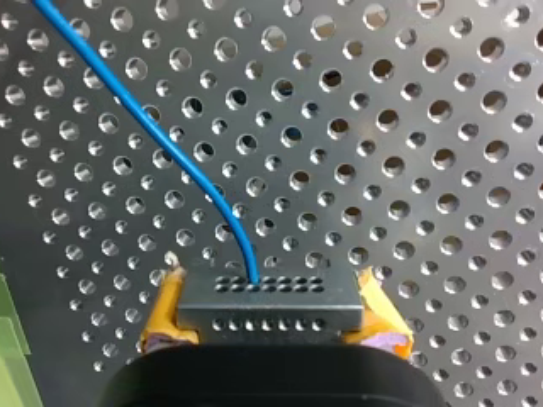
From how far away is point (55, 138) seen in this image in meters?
0.24

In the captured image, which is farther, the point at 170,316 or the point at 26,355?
the point at 26,355

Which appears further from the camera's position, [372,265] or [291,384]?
[372,265]

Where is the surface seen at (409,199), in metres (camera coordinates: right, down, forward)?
(0.060, -0.002, 0.223)

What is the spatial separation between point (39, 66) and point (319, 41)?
122mm

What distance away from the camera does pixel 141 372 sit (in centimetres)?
7.9

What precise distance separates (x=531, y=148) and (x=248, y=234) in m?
0.12

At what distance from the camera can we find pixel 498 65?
19.9cm

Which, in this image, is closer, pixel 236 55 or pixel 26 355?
pixel 236 55

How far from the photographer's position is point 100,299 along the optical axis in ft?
0.87

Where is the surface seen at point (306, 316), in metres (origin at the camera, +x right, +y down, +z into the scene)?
(0.008, 0.024, 0.110)

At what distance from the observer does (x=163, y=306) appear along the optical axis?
0.385 feet

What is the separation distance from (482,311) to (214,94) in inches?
6.15

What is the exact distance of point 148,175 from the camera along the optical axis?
236mm

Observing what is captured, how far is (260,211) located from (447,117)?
0.09 m

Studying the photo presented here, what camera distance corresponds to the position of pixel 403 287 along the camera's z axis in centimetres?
24.3

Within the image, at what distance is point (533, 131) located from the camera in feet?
0.68

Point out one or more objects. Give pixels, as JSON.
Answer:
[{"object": "blue cable", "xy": [151, 129]}]
